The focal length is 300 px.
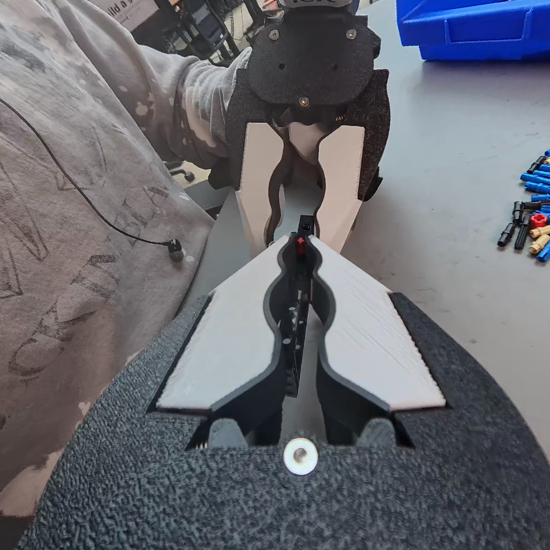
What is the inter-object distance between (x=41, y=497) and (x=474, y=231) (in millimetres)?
376

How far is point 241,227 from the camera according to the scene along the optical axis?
318mm

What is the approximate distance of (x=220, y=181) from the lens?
398 millimetres

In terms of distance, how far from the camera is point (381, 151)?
0.507 feet

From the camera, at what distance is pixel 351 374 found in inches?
2.74

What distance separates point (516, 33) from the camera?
223 millimetres

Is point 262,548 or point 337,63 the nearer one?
point 262,548

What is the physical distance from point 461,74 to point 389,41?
186 mm

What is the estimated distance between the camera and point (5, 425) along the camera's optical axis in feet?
0.670

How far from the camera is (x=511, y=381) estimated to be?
13.1 centimetres

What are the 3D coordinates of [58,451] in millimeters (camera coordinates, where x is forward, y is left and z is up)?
(242, 157, -128)

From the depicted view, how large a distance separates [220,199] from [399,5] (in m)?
0.336

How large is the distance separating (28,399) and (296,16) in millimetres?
283

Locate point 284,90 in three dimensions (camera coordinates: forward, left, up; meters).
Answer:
(0.164, -0.007, 0.105)

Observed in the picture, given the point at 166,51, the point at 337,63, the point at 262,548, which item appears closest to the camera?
the point at 262,548

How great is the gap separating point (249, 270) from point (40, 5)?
0.333 meters

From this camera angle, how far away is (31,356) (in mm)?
204

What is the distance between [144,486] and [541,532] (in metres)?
0.063

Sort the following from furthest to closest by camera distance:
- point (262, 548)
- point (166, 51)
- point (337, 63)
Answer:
point (166, 51) > point (337, 63) > point (262, 548)

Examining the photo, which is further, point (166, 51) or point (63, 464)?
point (166, 51)

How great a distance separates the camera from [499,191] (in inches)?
7.38

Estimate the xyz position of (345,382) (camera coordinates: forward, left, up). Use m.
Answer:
(0.068, -0.017, -0.024)
